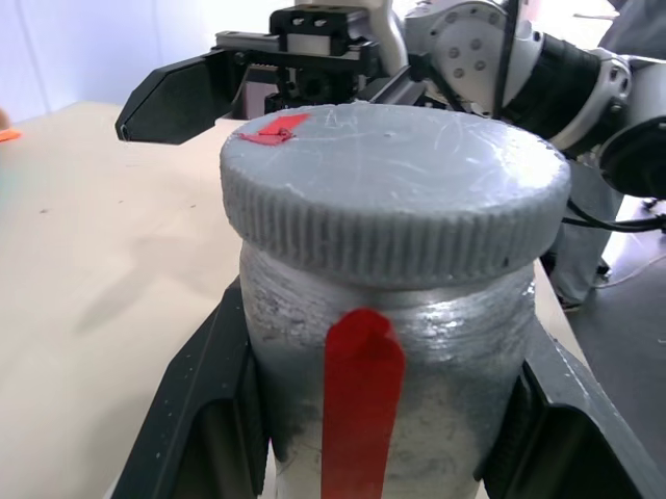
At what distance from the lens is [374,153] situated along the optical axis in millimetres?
61

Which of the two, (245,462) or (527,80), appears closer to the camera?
(245,462)

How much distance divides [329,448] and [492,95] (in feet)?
0.792

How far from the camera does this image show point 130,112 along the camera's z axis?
12.6 cm

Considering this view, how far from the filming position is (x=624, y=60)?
0.245 m

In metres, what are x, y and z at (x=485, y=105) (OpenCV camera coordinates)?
(0.093, -0.090, 0.250)

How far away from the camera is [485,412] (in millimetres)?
61

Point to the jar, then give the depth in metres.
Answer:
(391, 416), 0.057 metres

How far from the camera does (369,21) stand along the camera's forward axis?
0.173m

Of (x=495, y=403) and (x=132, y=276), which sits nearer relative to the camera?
(x=495, y=403)

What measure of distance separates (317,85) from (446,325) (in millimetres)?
157

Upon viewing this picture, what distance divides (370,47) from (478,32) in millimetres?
97

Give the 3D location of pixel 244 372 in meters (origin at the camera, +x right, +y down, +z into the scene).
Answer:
(-0.013, 0.018, 0.061)

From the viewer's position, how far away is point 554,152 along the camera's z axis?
6.3 centimetres

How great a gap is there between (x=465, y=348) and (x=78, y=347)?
26.6 cm

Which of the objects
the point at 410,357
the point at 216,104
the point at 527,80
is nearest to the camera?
the point at 410,357

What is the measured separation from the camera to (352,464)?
0.062 metres

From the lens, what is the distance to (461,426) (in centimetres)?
6.0
